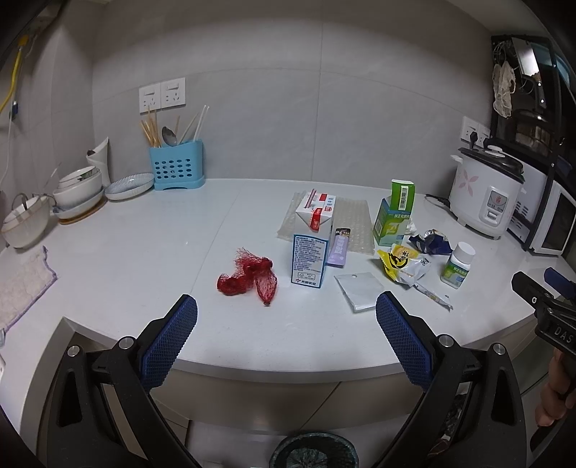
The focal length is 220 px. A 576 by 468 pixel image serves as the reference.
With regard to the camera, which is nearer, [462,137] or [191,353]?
[191,353]

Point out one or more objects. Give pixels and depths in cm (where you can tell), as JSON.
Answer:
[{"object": "blue perforated plastic cutlery holder", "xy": [176, 166], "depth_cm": 52.9}, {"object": "bunched red plastic mesh net", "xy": [248, 277]}, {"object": "dark round wastebasket", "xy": [313, 451]}]

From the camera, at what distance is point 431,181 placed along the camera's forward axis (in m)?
0.618

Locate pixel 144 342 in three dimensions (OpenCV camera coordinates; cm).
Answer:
(-5.3, 3.9, 6.3)

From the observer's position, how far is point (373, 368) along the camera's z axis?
189 mm

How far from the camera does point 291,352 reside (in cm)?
20.4

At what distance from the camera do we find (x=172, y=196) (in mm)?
525

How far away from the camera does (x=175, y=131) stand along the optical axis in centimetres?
54.2

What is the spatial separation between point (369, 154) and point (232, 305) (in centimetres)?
56.0

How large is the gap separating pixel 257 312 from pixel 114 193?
546mm

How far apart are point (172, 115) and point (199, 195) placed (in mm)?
277

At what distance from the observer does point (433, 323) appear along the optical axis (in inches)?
8.90

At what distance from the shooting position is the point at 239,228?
401mm

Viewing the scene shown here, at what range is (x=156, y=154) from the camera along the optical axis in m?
0.503

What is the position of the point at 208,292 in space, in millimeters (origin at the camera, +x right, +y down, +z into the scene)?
(-100, 72, 266)

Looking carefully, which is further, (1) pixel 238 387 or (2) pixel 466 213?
(2) pixel 466 213

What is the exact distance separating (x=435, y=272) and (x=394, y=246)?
3.49 inches

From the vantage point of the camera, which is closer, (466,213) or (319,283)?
(319,283)
